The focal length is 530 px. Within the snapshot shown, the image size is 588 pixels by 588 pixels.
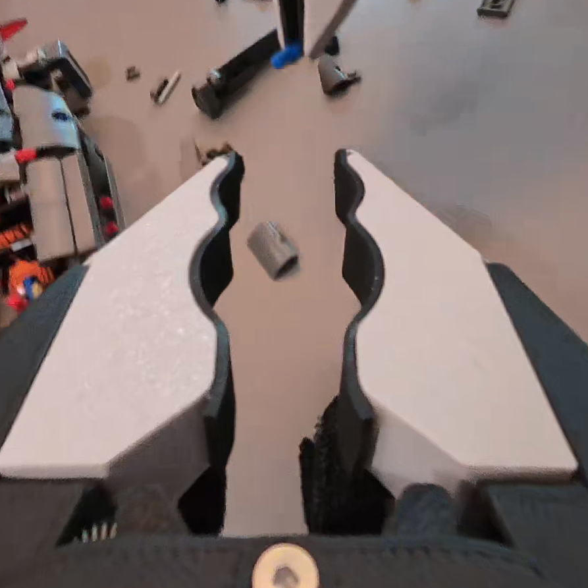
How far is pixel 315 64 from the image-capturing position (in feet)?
0.920

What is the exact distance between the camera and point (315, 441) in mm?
204

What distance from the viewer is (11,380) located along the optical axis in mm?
75

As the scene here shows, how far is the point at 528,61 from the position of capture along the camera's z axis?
0.254m

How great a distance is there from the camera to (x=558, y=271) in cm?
21.1

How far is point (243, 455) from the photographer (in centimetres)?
20.8

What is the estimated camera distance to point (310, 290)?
0.748ft

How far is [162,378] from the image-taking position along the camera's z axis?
0.076 meters

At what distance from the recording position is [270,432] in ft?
0.686
